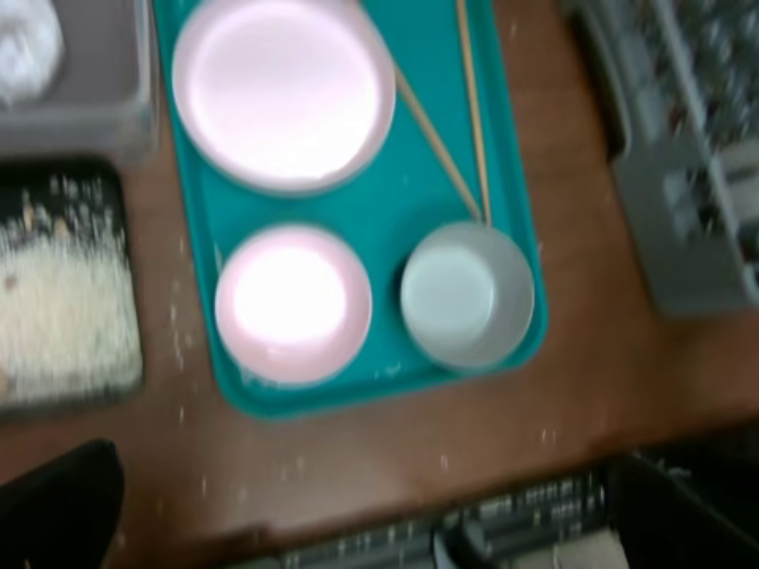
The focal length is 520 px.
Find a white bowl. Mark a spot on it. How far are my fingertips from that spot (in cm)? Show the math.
Where the fingertips would meet: pixel (364, 468), depth ≈ 9.5 cm
White bowl: pixel (282, 65), depth ≈ 44.6 cm
Forward = object depth - fingertip depth = 44.6 - 9.5 = 35.1 cm
Right of the fingertips ≈ -7.5 cm
Down from the fingertips ≈ -22.6 cm
Straight-line distance = sqrt(forward^2 + right^2 + down^2) = sqrt(35.1^2 + (-7.5)^2 + (-22.6)^2) = 42.4 cm
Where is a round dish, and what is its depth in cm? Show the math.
Pixel: (293, 302)
Edges: (259, 374), (329, 233)
Span in pixels = sqrt((329 - 259)^2 + (374 - 233)^2) = 157 px
Actual span ≈ 12.1 cm
Depth = focal length * actual span / span in pixels = 520 * 12.1 / 157 = 40.1 cm
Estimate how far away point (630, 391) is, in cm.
51.7
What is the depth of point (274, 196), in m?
0.442
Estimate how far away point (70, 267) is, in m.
0.398
